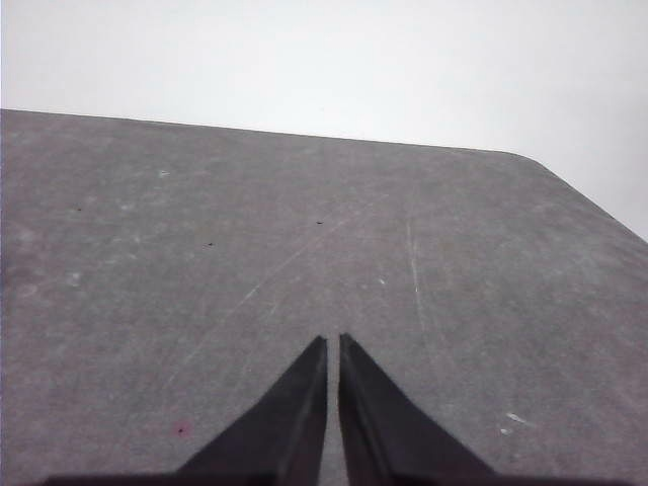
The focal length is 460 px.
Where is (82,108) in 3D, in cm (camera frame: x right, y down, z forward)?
(-35.7, -18.9, 65.6)

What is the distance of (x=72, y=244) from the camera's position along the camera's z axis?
0.379 m

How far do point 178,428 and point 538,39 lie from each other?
0.704m

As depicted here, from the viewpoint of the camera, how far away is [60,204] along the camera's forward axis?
433 mm

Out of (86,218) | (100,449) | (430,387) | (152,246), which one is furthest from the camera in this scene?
(86,218)

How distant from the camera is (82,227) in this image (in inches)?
15.91

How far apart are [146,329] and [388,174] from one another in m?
0.391

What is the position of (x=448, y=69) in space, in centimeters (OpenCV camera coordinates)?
(17.2, -25.8, 68.7)

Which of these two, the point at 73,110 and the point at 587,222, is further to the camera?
the point at 73,110

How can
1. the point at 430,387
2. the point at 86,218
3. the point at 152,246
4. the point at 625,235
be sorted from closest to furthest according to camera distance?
the point at 430,387
the point at 152,246
the point at 86,218
the point at 625,235

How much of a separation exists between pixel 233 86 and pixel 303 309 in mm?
441

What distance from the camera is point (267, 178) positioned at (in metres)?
0.548

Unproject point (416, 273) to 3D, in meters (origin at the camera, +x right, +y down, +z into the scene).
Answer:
(0.074, 0.029, 0.405)

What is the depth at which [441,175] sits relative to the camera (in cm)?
63.1

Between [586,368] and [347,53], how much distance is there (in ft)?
1.695

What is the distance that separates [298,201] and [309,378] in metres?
0.413

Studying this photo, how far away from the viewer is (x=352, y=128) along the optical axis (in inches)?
28.18

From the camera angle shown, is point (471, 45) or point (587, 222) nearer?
point (587, 222)

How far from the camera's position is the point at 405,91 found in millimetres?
697

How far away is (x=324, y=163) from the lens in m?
0.617

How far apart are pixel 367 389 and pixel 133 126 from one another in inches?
25.73

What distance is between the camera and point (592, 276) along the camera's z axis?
0.441 m
